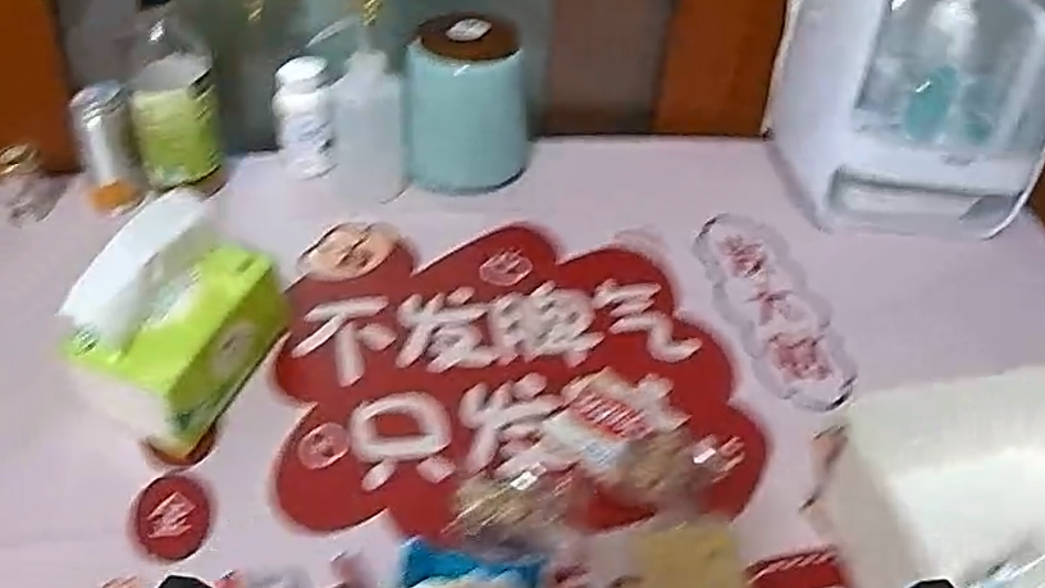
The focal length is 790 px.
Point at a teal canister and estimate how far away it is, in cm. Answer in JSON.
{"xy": [464, 63], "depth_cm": 59.3}
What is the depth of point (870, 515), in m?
0.406
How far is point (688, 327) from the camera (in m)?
0.582
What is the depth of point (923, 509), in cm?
47.4
